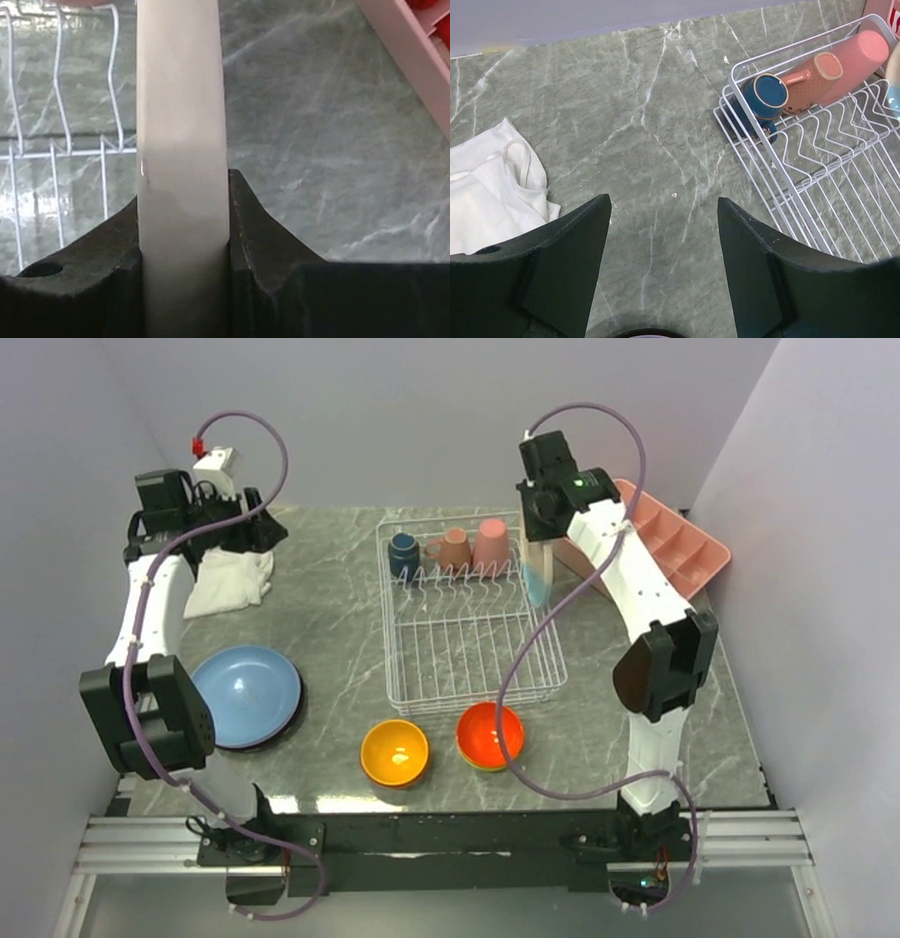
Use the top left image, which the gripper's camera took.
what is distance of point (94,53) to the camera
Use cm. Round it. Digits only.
34
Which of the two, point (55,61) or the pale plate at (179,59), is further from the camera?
point (55,61)
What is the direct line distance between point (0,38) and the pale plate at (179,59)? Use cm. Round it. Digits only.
29
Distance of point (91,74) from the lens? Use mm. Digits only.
344
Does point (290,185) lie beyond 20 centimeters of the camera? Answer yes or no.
yes
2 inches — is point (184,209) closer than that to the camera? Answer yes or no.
no
